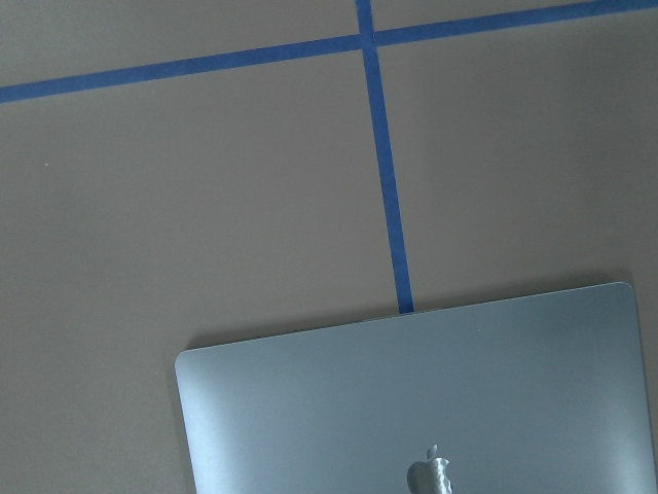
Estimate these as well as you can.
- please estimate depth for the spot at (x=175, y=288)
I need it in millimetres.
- 312 millimetres
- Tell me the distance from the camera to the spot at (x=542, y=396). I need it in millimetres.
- 312 millimetres
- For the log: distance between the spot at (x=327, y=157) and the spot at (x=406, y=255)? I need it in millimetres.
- 82 millimetres
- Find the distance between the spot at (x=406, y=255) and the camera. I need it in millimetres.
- 314 millimetres
